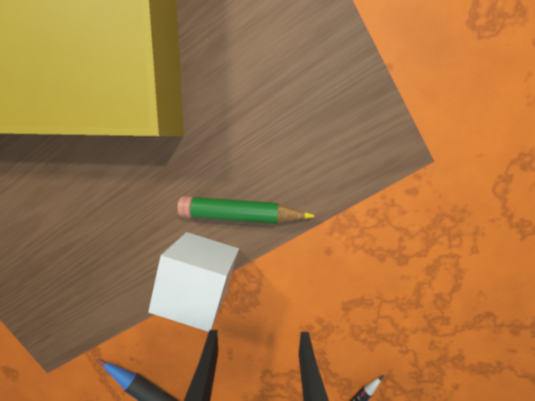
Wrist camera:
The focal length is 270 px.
The marker at (136,384) is positioned to the gripper's left.
Straight-line range from the fingertips to the marker at (237,210): 3 in.
To aim directly at the marker at (136,384), the end effector must shift, in its own camera frame, down.
